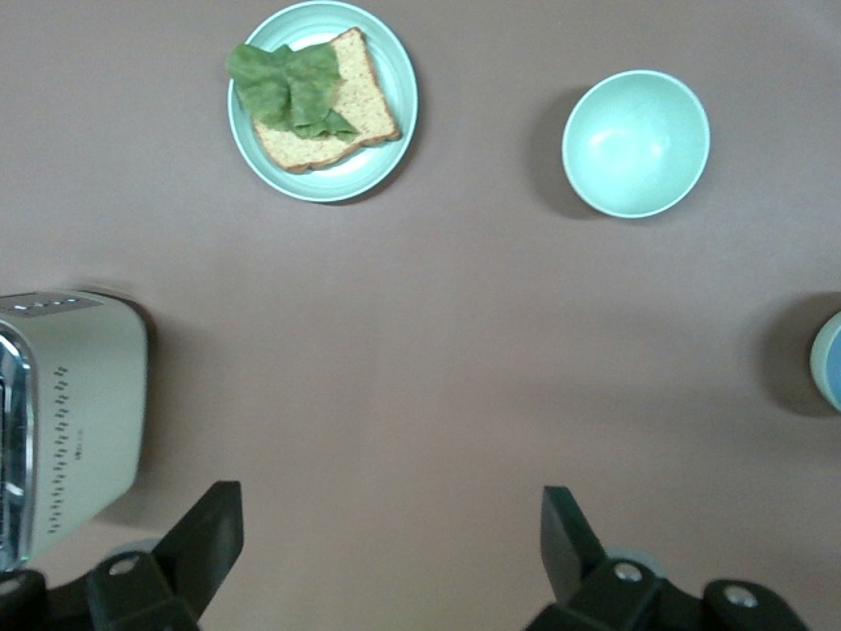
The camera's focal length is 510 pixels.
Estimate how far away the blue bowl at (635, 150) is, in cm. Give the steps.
Real size ≈ 13.5 cm
Opposite edges: (636, 70), (636, 217)
Size in pixels = 217 − 70 = 147 px
Depth = focal length × real size ÷ size in pixels = 510 × 13.5 ÷ 147 = 46.8 cm
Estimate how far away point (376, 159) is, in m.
0.542
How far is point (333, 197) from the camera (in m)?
0.539
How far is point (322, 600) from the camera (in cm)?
63.6
